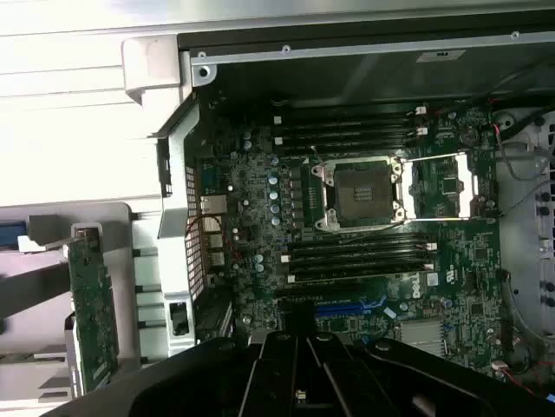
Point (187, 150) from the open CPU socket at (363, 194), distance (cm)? The distance is about 19.6 centimeters.
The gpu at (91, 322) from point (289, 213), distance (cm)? The distance is about 21.0 centimeters.
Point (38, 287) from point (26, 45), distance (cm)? The distance is about 25.7 centimeters.
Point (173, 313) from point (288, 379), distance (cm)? The distance is about 13.9 centimeters.
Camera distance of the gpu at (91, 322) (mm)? Looks like 305 millimeters.
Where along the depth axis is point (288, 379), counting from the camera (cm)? 8.2 centimeters or so.
